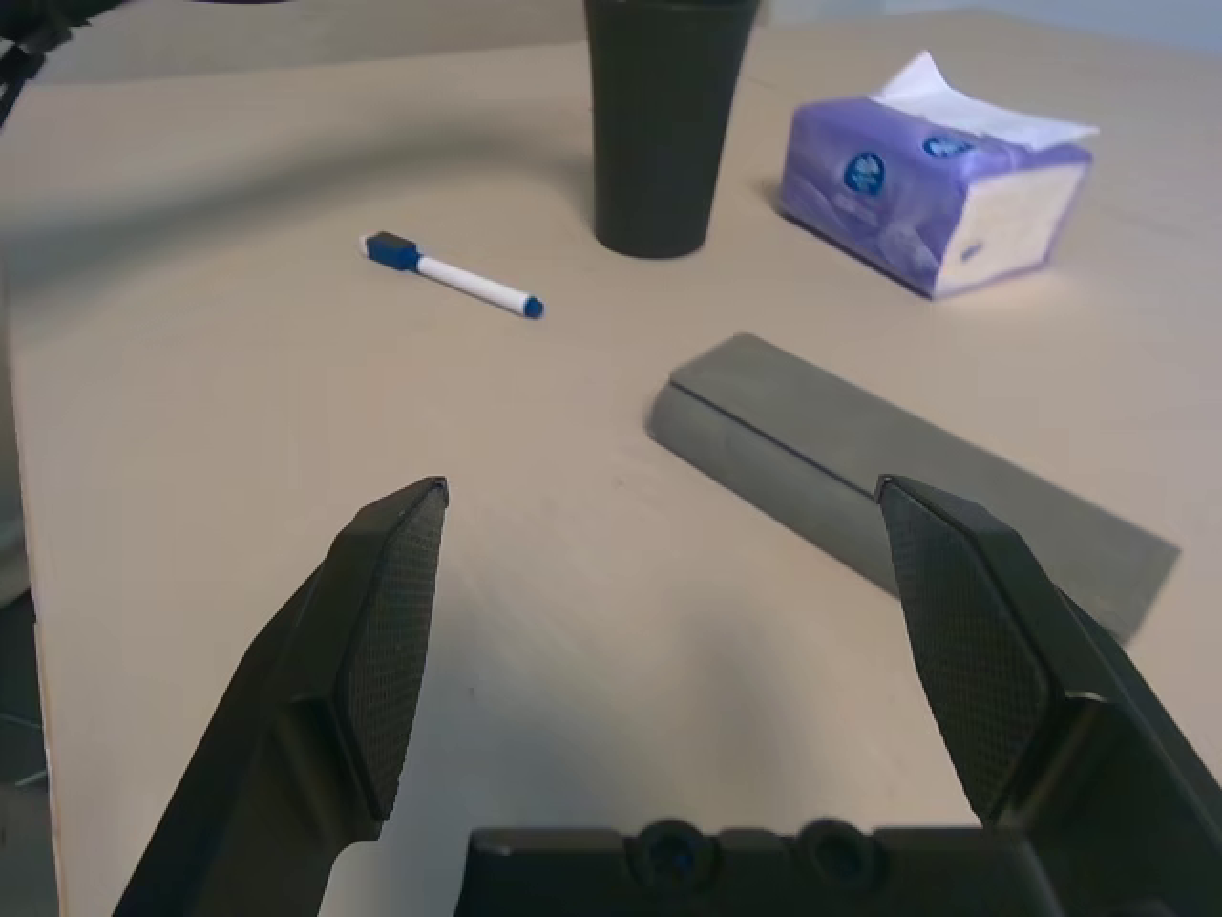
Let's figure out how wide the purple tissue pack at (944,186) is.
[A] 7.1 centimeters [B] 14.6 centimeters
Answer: B
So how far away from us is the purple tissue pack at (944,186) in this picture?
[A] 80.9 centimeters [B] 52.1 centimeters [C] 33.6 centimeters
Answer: C
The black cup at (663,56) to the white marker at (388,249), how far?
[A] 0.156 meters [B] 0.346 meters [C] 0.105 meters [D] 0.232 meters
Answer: A
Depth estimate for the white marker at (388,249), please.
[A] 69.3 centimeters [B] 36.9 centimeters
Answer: B
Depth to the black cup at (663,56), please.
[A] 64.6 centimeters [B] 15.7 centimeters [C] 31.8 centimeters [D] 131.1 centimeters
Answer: C
